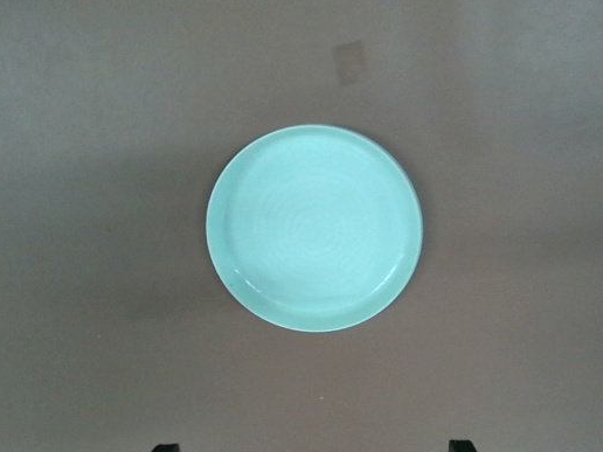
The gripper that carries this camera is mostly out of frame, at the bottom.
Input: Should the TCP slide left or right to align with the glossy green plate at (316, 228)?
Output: left
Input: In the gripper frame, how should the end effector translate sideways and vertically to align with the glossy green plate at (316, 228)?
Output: left 0.017 m / up 0.086 m
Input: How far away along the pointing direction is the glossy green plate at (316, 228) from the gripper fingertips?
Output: 0.246 m
